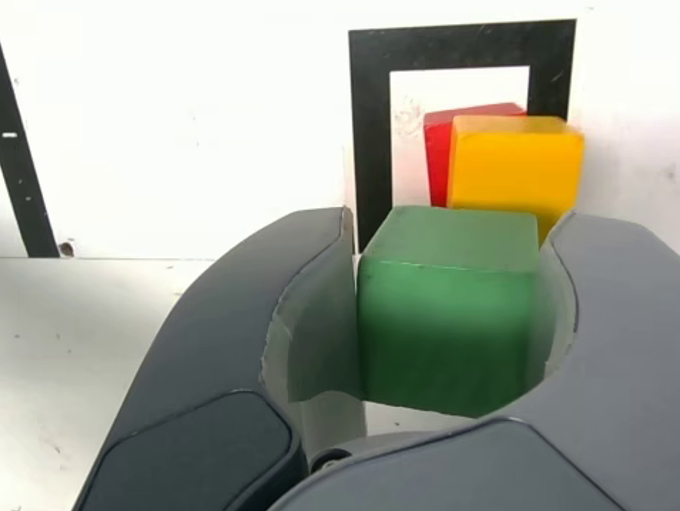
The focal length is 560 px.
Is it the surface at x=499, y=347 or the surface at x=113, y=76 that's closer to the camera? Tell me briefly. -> Closer: the surface at x=499, y=347
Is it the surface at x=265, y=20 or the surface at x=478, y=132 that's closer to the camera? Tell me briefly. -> Closer: the surface at x=478, y=132
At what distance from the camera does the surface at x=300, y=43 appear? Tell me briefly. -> It's about 25.4 cm away.
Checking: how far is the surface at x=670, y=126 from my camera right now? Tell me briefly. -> 24.3 cm.
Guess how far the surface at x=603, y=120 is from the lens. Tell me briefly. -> It's about 24.6 cm away.
